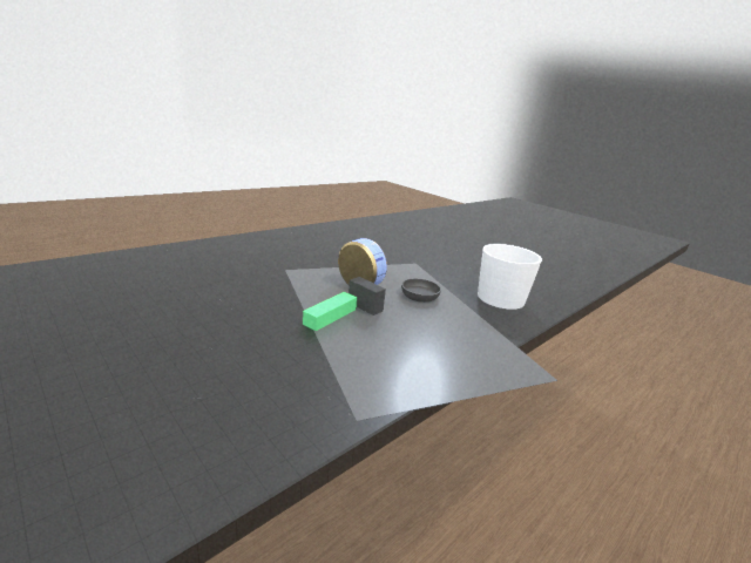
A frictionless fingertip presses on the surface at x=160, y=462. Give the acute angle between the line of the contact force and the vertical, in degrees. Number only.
0
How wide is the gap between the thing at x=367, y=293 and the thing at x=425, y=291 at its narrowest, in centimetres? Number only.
6.4
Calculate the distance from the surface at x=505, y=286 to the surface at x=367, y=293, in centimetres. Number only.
23.3
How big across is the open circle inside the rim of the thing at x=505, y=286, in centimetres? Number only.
9.0
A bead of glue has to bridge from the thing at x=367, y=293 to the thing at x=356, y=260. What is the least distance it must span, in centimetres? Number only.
2.0
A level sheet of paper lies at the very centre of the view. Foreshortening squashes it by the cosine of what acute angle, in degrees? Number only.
66
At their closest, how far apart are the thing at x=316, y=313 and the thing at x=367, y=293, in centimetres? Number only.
0.7
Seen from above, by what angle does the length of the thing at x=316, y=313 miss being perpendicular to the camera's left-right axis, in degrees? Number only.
33
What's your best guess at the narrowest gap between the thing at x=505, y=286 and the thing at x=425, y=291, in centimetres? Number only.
7.2
